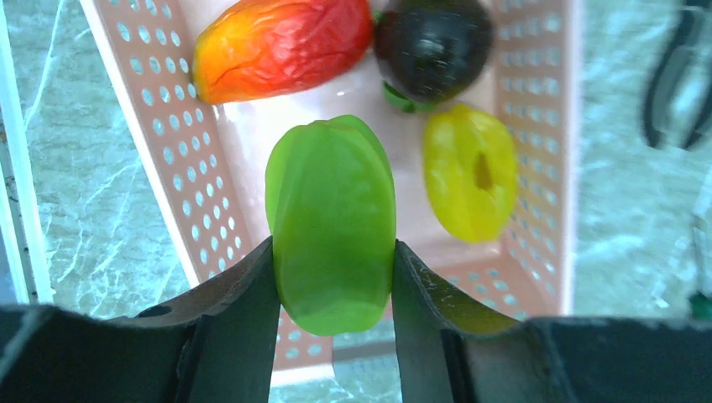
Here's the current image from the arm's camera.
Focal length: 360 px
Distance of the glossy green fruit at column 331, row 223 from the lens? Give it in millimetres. around 118 mm
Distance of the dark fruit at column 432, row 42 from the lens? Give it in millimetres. around 180 mm
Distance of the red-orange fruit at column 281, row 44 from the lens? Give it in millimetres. around 185 mm
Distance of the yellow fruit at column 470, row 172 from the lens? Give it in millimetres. around 213 mm
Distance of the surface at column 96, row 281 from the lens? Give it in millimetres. around 293 mm
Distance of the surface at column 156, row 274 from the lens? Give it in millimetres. around 290 mm
